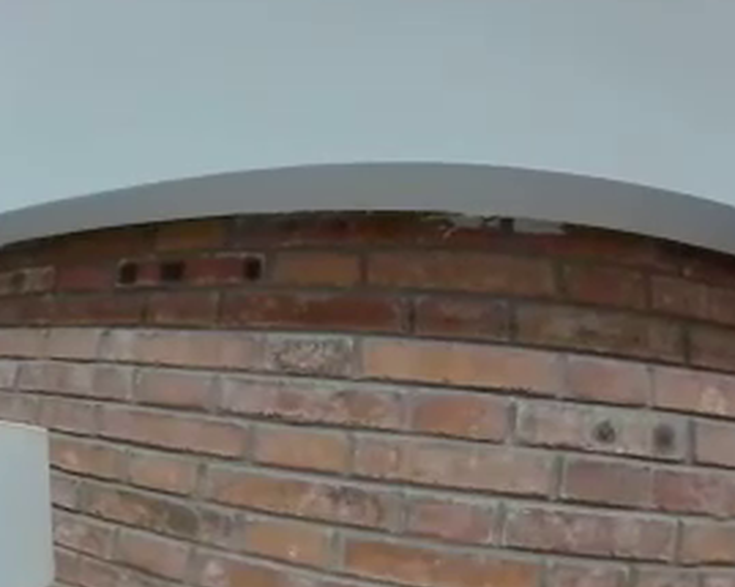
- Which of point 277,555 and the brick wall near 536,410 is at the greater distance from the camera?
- the brick wall near 536,410
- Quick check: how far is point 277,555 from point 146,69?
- 670 millimetres
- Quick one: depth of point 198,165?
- 448 millimetres
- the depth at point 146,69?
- 512 millimetres
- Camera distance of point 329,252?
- 563 millimetres
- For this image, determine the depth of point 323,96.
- 475 millimetres
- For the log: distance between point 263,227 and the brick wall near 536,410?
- 410 millimetres
